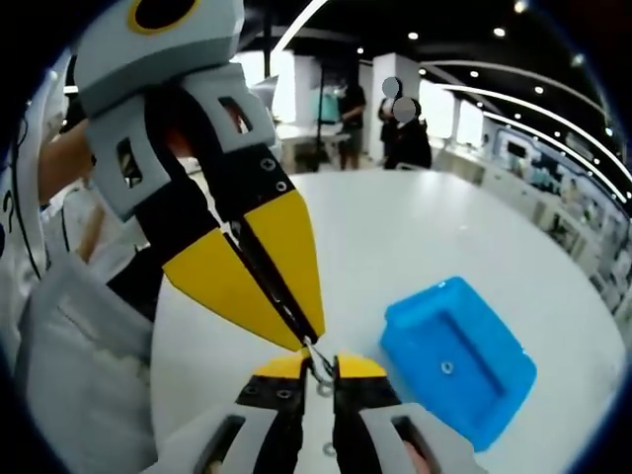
Prompt: Please compute the straight-line distance between the surface at (311, 317) and the surface at (447, 404).
a) 29 centimetres b) 16 centimetres c) 51 centimetres d) 9 centimetres
Response: b

Prompt: Please compute the straight-line distance between the surface at (345, 118) and the surface at (463, 161).
a) 105 centimetres b) 363 centimetres c) 195 centimetres
Response: c

Prompt: Please compute the straight-line distance between the surface at (437, 119) and the surface at (387, 292).
a) 497 centimetres b) 725 centimetres
Response: a

Prompt: Does the camera see the surface at (437, 119) from a shorter distance than the surface at (447, 404)?
a) No b) Yes
Response: a

Prompt: What's the z-distance of the surface at (311, 317) from the camera?
a) 12 centimetres b) 4 centimetres c) 2 centimetres d) 7 centimetres
Response: d

Prompt: What's the range from the camera to the surface at (345, 118)?
a) 99 centimetres b) 184 centimetres
Response: b

